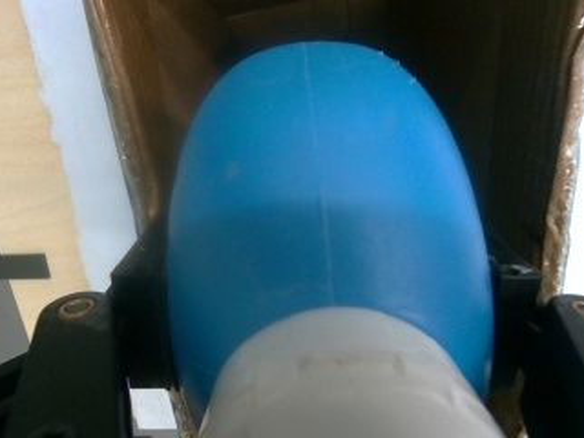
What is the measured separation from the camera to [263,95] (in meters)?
0.079

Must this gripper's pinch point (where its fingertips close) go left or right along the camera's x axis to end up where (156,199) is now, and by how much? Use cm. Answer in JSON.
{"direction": "left", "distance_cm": 3.0}

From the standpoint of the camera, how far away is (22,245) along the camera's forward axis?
29.7 cm

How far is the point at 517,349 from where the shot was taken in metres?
0.081

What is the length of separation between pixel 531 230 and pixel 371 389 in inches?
1.97

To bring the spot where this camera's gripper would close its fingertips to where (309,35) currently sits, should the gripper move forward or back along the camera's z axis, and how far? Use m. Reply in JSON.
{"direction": "forward", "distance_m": 0.115}

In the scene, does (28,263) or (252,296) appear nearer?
(252,296)

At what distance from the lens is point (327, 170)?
0.071 m

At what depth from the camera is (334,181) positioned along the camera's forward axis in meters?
0.071

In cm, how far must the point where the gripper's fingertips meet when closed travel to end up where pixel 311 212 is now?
4.6

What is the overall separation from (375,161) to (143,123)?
0.180ft

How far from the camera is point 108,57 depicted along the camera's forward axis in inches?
3.21

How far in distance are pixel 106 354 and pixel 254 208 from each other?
0.033 m

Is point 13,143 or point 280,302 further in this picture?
point 13,143

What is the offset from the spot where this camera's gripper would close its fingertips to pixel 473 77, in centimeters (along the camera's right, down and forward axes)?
(5.3, -5.1, 1.2)

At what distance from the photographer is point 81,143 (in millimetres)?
259

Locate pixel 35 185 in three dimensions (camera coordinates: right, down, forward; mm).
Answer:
(-189, -25, 280)

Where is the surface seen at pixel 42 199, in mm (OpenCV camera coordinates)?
(-185, -14, 283)

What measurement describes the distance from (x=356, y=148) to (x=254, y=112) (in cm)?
2.1

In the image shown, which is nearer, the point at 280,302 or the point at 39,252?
the point at 280,302

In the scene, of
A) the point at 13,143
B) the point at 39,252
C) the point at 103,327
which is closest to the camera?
the point at 103,327

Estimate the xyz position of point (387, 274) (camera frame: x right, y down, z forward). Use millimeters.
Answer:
(16, 9, 68)

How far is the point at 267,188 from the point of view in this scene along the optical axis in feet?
0.232

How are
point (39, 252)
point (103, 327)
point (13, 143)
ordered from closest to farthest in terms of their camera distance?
point (103, 327), point (13, 143), point (39, 252)

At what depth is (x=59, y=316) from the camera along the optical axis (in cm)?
6.7

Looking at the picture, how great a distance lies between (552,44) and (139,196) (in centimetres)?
9.1
